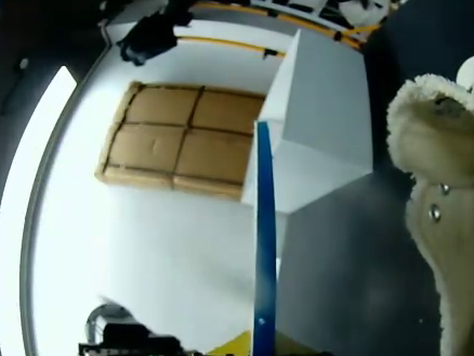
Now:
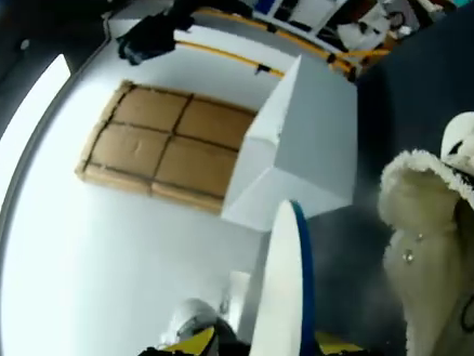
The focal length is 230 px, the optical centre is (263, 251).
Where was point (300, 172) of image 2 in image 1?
[312, 143]
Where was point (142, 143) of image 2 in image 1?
[158, 139]
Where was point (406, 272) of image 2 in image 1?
[434, 231]
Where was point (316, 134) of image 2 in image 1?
[326, 104]
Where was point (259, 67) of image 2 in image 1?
[265, 52]
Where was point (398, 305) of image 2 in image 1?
[429, 278]
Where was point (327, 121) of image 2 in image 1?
[336, 90]
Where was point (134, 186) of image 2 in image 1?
[156, 182]
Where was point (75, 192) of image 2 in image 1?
[97, 194]
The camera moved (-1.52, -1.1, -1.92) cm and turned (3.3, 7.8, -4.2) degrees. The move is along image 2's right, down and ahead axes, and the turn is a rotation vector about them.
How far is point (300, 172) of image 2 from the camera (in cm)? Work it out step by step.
In image 1: (312, 143)
Lens distortion: too large to triangulate
Depth ≈ 30.2 cm
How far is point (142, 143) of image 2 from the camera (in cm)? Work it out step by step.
In image 1: (158, 139)
Lens distortion: too large to triangulate
Depth ≈ 120.8 cm
